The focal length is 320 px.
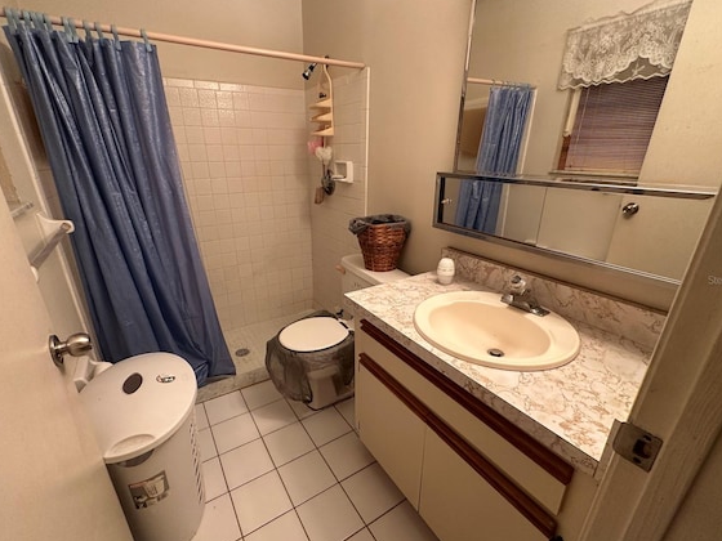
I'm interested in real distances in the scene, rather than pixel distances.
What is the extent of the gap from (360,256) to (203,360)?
1102 millimetres

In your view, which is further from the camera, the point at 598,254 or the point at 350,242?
the point at 350,242

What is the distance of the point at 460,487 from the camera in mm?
873

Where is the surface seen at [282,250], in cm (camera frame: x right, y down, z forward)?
(-62, -15, 248)

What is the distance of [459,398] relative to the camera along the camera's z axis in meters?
0.82

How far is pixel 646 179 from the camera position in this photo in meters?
0.83

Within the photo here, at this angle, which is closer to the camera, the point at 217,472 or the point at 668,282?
the point at 668,282

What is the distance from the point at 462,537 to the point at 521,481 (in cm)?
36

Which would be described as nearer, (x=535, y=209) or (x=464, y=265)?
(x=535, y=209)

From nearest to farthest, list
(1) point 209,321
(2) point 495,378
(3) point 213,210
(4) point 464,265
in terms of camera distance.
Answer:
(2) point 495,378 → (4) point 464,265 → (1) point 209,321 → (3) point 213,210

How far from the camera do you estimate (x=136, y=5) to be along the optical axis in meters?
1.67

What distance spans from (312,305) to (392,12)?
2.02 metres

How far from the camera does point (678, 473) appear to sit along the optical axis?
359 mm

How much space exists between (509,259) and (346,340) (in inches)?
33.3

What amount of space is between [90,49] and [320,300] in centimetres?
194

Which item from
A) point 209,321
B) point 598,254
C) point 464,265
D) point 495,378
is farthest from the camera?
point 209,321

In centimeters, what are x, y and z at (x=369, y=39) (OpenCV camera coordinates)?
(3, -112, 160)

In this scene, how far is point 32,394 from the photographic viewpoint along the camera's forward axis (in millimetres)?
475

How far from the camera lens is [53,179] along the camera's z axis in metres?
1.35

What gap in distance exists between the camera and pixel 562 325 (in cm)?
97

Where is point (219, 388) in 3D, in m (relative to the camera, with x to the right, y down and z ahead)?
(-0.83, 0.70, 1.82)

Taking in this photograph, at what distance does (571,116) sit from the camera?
37.4 inches

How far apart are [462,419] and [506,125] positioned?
951 mm
